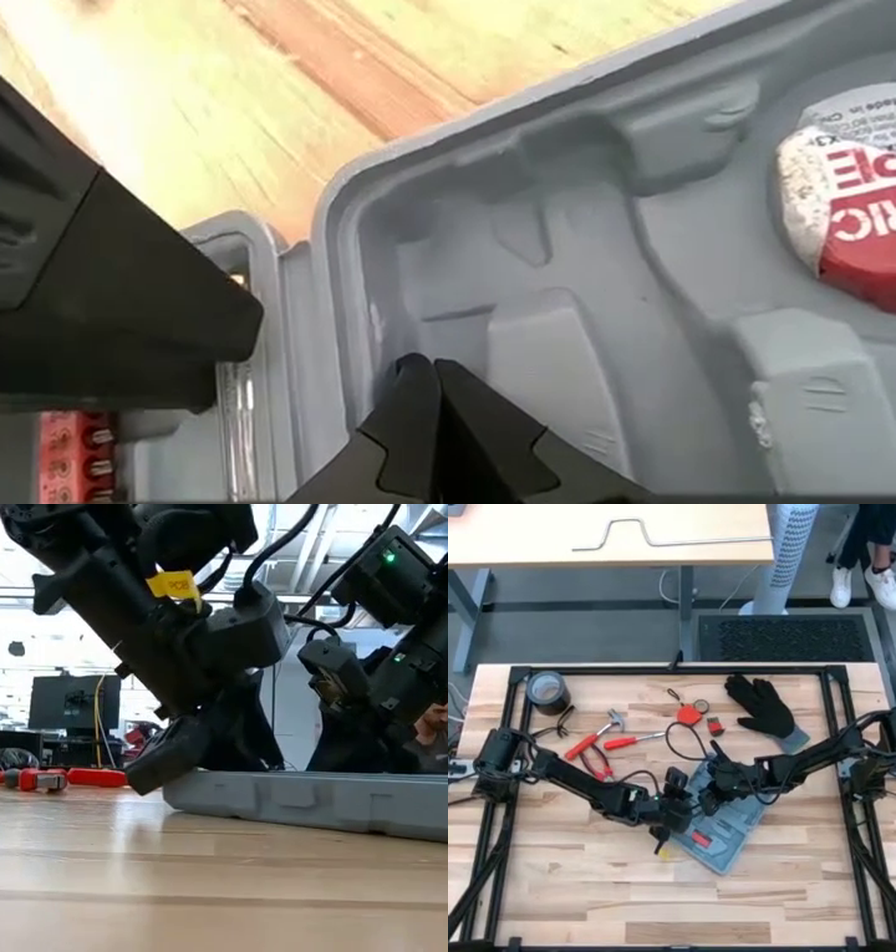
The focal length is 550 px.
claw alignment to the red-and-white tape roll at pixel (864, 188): 66 mm to the right, 41 mm up.
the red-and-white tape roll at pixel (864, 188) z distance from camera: 87 mm.
